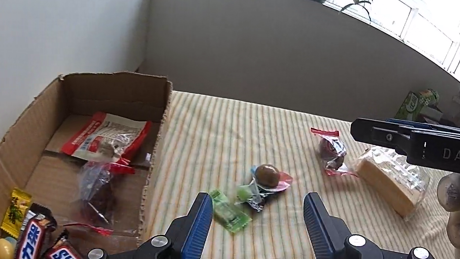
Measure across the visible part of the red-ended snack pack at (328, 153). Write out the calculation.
Physical size ≈ 3.6 cm
Edges: (320, 157), (345, 147)
Apparent size = sqrt((345 - 320)^2 + (157 - 147)^2) = 27 px
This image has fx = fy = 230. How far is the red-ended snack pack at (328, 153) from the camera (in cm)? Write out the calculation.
Distance = focal length * physical size / apparent size = 230 * 3.6 / 27 = 30.7 cm
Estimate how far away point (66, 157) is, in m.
0.18
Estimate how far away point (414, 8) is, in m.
1.22
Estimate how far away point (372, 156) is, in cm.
28.5
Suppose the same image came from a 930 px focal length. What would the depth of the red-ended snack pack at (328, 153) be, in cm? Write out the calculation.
Distance = focal length * physical size / apparent size = 930 * 3.6 / 27 = 124.0 cm
